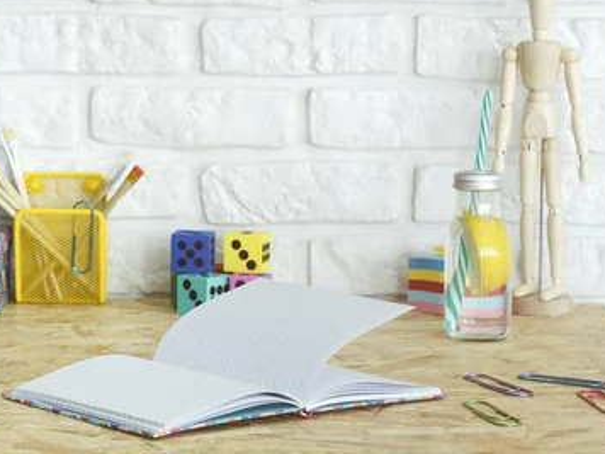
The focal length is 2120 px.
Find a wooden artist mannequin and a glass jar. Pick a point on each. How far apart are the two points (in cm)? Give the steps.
Wooden artist mannequin: at (539, 147), depth: about 200.1 cm
Glass jar: at (478, 262), depth: about 184.6 cm
Offset across the image: about 12.6 cm
Depth offset = 200.1 - 184.6 = 15.5 cm
Total distance = sqrt(offset across the image^2 + depth offset^2) = sqrt(12.6^2 + 15.5^2) = 20.0 cm
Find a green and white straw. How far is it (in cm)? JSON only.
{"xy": [463, 244], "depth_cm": 186.2}
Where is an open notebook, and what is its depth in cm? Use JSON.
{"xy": [230, 364], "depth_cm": 170.7}
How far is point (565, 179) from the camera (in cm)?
204.0
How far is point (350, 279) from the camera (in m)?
2.057
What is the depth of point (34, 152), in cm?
205.3
